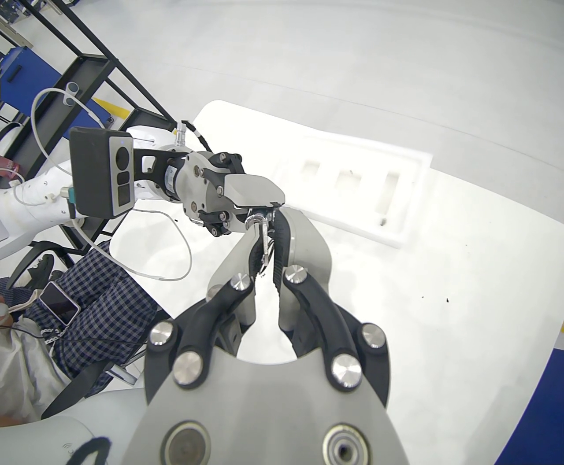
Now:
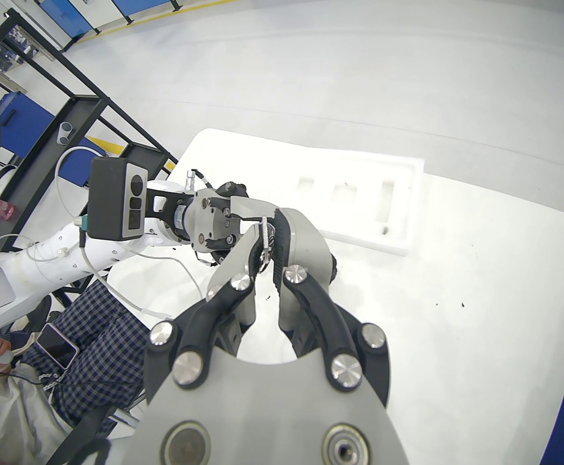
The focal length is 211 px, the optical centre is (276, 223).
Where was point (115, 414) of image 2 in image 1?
[112, 370]
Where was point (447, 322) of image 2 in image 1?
[431, 315]
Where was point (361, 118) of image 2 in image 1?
[377, 102]
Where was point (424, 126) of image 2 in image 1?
[440, 118]
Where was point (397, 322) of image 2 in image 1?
[383, 310]
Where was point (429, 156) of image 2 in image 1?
[441, 150]
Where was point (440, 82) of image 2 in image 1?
[463, 73]
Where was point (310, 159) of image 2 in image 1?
[318, 142]
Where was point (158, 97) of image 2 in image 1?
[168, 60]
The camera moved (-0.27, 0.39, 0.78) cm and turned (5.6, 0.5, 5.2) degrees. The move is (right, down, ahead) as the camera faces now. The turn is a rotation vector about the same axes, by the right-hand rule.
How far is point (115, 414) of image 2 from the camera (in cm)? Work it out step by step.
Match in image 1: (112, 370)
Lens distortion: too large to triangulate
Estimated depth ≈ 55.2 cm
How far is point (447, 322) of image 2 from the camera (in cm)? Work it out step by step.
Match in image 1: (431, 315)
Lens distortion: too large to triangulate
Estimated depth ≈ 35.2 cm
